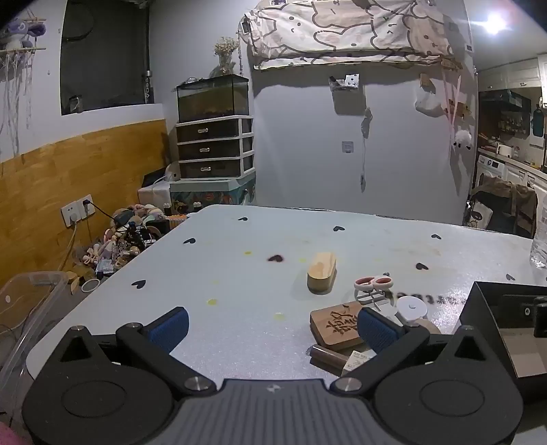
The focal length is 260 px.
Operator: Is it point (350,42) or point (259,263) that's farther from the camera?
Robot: Point (350,42).
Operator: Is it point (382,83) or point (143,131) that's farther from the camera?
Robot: Point (143,131).
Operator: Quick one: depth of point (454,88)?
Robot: Roughly 76.9 cm.
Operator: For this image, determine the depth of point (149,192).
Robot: Roughly 114.1 cm.
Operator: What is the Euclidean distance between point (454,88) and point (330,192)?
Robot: Roughly 84.7 cm.
